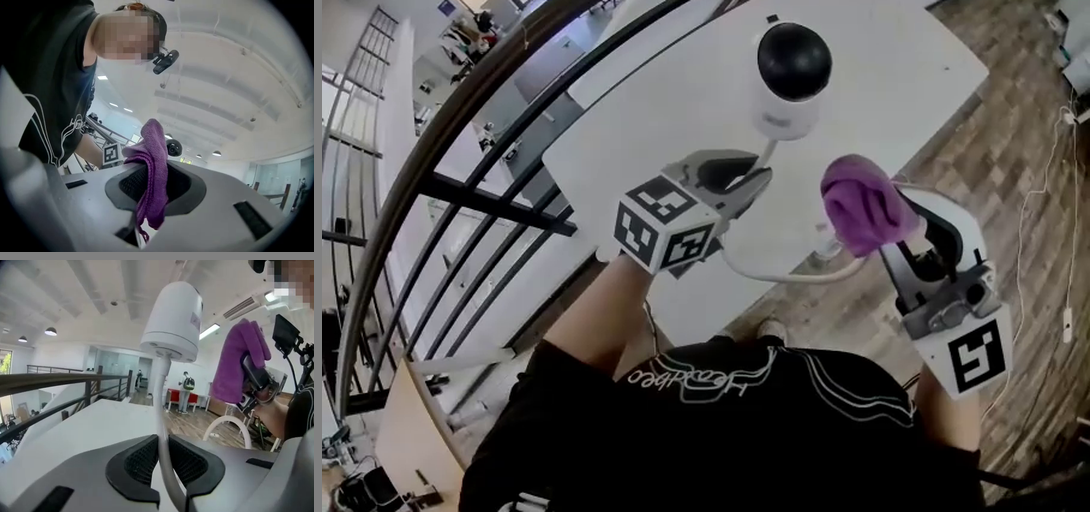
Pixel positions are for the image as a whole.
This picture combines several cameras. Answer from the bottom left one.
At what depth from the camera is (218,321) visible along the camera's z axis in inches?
90.27

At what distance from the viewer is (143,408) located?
0.931 meters

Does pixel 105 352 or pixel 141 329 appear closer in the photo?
pixel 141 329

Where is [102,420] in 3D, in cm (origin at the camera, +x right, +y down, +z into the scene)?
(-37.0, 22.9, 53.2)

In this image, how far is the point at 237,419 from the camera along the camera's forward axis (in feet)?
0.469

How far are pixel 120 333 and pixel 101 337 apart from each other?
957 millimetres

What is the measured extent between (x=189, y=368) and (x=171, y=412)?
2.433 metres

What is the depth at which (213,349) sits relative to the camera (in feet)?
13.438

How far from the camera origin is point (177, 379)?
4.374 meters

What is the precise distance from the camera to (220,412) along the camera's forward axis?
3591 mm

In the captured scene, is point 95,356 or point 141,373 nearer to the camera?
point 95,356

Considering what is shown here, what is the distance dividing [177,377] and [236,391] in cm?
434.6

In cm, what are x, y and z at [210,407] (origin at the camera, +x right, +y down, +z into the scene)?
(290.2, 111.9, 427.9)

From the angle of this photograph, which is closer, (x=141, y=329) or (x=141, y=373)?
(x=141, y=329)

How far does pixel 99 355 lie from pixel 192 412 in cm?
644.2

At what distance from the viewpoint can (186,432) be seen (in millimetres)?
2041

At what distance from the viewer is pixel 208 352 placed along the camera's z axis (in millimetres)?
4373

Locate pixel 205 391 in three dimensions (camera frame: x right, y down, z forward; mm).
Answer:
(2684, 297, 4623)

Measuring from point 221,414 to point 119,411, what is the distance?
4482 mm

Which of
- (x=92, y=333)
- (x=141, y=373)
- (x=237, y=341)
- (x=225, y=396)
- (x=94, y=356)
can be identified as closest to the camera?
(x=237, y=341)

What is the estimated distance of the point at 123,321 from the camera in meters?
3.751

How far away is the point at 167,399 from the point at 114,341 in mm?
3769

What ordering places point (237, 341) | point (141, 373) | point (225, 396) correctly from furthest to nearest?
point (141, 373) → point (225, 396) → point (237, 341)
